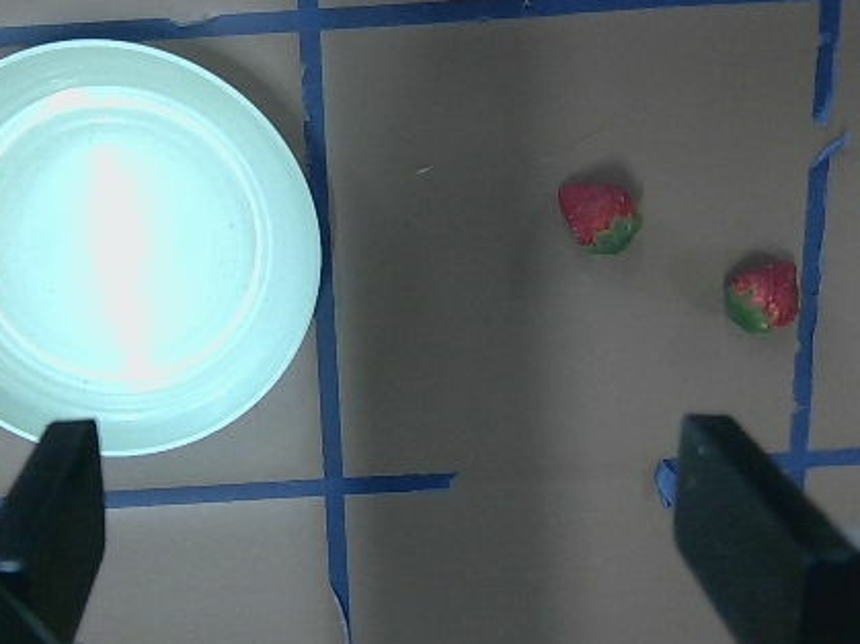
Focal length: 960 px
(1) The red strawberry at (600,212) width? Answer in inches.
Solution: 1.3
